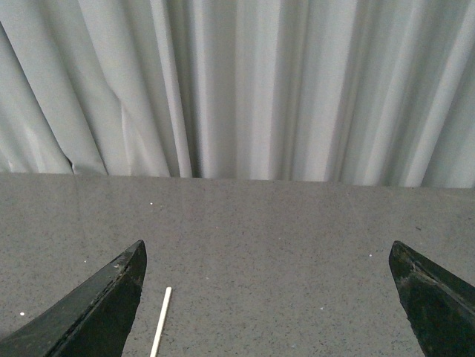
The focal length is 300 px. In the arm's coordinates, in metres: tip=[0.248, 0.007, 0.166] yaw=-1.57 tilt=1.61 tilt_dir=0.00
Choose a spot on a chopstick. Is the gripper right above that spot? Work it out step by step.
Chopstick: at (161, 322)
Going straight down, the gripper lands: below the picture
Gap right in the picture: about -0.112 m
Gap up in the picture: about 0.175 m
Picture right, in the arm's axes = (cos(yaw), sin(yaw)) = (cos(-1.57), sin(-1.57)) = (0.001, -1.000)
Picture up, in the arm's axes = (-sin(yaw), cos(yaw)) = (1.000, 0.001)
Move = gap right * picture right + gap up * picture up = -0.112 * (0.001, -1.000) + 0.175 * (1.000, 0.001) = (0.175, 0.112) m
New position = tip + move = (0.248, 0.007) + (0.175, 0.112) = (0.423, 0.119) m
Length of the move = sqrt(0.175^2 + 0.112^2) = 0.208 m
Lined up (within 0.02 m)? 0.208 >= 0.02, so no
